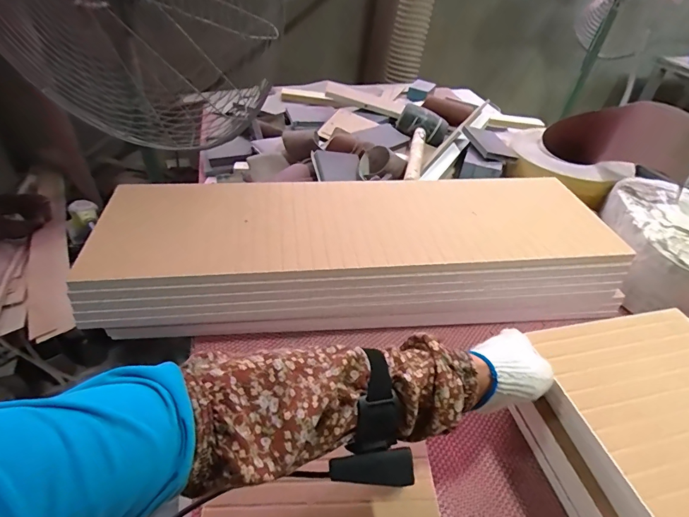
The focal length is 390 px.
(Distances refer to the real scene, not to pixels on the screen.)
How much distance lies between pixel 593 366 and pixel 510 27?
6.292 ft

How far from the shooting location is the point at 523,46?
1898mm

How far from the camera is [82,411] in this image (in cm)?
20.7

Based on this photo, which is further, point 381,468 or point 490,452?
point 490,452

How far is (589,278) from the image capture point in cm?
57.7

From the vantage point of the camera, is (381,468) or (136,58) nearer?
(381,468)

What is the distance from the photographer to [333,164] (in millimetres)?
762

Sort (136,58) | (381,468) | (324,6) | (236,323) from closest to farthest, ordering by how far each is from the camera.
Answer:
(381,468) < (236,323) < (136,58) < (324,6)

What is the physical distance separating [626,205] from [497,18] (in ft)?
4.998

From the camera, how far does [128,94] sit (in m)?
0.725

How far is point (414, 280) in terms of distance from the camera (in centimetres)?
53.9

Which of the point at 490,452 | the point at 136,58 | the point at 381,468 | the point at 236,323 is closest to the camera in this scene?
the point at 381,468

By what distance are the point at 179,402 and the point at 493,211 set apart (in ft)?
1.962

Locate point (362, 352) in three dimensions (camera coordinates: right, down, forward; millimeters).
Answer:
(15, 77, 322)

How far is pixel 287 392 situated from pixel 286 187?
1.399ft

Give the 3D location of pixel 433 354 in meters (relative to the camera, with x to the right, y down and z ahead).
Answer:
(0.077, 0.082, 0.338)

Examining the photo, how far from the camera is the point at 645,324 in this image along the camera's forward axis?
0.473m

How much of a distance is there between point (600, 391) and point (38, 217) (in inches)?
53.51

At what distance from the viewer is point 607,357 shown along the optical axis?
0.438 m

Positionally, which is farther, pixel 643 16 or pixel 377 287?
pixel 643 16

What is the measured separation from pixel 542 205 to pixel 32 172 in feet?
5.268

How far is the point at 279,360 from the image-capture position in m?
0.300

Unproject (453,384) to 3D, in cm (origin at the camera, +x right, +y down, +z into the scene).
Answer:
(9.2, 10.6, 33.0)
